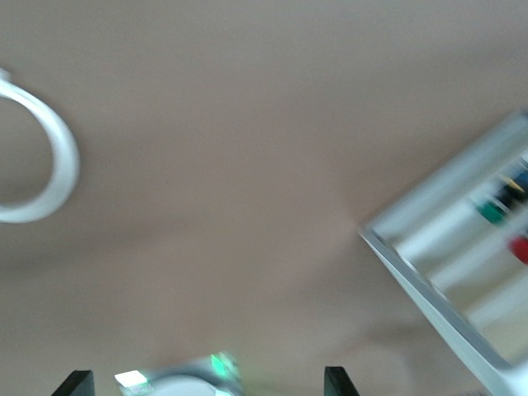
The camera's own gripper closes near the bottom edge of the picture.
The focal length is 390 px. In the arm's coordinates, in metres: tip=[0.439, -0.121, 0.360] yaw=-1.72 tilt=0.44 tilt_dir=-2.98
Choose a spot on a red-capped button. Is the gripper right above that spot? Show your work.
Red-capped button: at (527, 251)
Where the gripper would land: (182, 138)
Offset right in the picture ≈ 0.356 m
Offset up in the picture ≈ -0.096 m
Picture right, in the arm's axes = (cos(yaw), sin(yaw)) = (cos(-1.72), sin(-1.72)) = (-0.149, -0.989)
Picture up, in the arm's axes = (-sin(yaw), cos(yaw)) = (0.989, -0.149)
Move = offset right × picture right + offset up × picture up = 0.356 × (-0.149, -0.989) + (-0.096) × (0.989, -0.149) = (-0.148, -0.338) m
Goal = tip + move = (0.439, -0.121) + (-0.148, -0.338) = (0.291, -0.459) m
Distance to move = √((-0.148)² + (-0.338)²) = 0.369 m
Lined up (within 0.02 m)? 0.369 ≥ 0.02, so no
